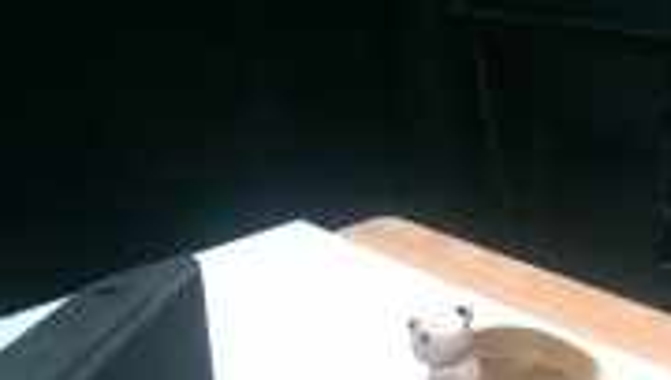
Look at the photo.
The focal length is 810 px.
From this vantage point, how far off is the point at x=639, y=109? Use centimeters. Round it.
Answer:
Close to 156 centimeters.
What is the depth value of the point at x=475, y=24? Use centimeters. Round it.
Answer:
Somewhere near 152 centimeters.
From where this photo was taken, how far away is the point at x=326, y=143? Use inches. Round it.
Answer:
Somewhere near 63 inches.
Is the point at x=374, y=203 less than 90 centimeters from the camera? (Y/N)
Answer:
N.
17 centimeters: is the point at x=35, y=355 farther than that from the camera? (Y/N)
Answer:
N.
